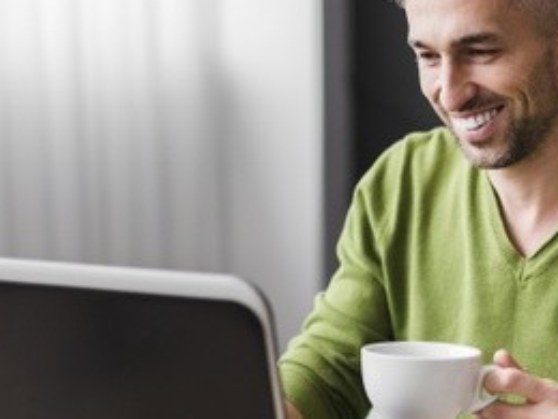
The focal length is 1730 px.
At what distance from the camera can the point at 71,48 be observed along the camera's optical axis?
3.61 m

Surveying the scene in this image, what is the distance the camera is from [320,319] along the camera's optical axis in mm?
2043

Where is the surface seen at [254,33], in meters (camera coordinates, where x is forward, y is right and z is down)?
(3.84, -0.05, -0.39)

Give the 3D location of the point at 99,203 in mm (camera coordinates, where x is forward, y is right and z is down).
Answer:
(3701, -376, -14)

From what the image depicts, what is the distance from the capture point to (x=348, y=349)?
2007 millimetres

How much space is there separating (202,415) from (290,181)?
2.65m

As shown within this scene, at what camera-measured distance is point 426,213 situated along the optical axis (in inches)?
80.6

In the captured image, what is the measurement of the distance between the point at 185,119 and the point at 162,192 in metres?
0.17

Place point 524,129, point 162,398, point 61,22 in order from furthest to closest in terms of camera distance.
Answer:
1. point 61,22
2. point 524,129
3. point 162,398

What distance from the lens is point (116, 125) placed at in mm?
3694

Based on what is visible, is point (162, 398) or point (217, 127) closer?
point (162, 398)

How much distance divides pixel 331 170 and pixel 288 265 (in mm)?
439

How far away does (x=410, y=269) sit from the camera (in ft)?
6.68

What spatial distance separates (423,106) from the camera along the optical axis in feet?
15.7

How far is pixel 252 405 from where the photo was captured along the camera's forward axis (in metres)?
1.21

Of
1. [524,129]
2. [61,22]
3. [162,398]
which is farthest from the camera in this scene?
[61,22]

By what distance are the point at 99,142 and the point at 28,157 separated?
15 cm

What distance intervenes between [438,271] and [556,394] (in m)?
0.58

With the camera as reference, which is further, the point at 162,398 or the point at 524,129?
the point at 524,129

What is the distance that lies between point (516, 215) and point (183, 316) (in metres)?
0.83

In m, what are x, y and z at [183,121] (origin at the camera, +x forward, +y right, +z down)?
(3.77, -0.20, -0.19)

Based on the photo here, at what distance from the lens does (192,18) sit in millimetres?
3743

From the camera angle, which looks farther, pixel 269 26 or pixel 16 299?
pixel 269 26
